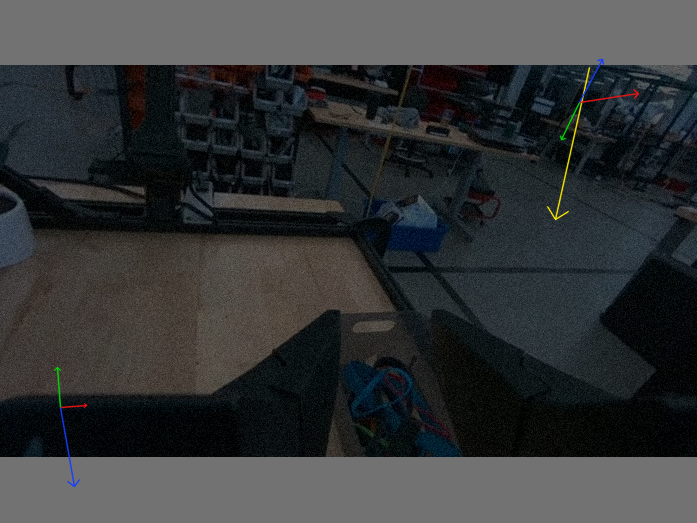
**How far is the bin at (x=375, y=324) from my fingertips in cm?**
Close to 34 cm.

